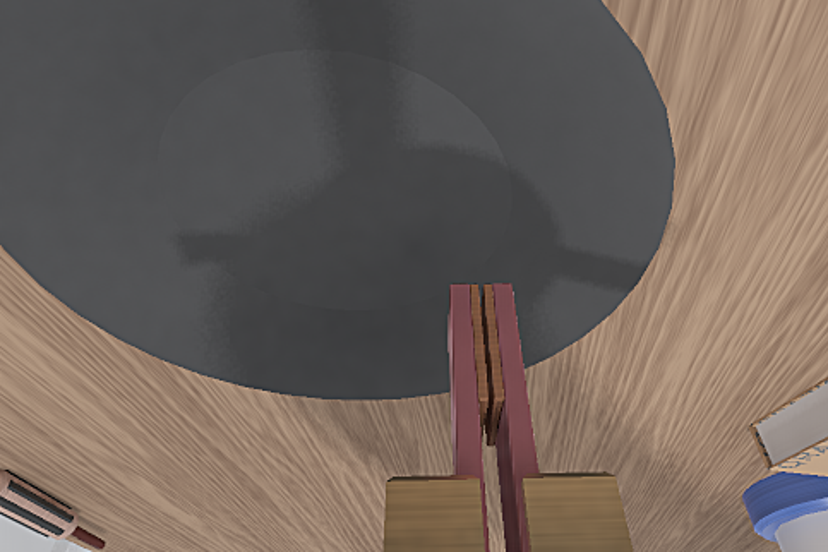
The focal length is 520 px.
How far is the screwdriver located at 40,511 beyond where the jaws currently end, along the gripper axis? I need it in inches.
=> 1.0 inches
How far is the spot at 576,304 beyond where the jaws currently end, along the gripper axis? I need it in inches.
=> 0.9 inches
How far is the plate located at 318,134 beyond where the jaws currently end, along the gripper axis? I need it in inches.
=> 1.4 inches
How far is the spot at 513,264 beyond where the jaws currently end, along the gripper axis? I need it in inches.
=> 1.2 inches
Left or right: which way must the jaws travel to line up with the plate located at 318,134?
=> left
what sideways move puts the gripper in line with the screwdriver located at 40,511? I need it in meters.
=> 0.232 meters to the left
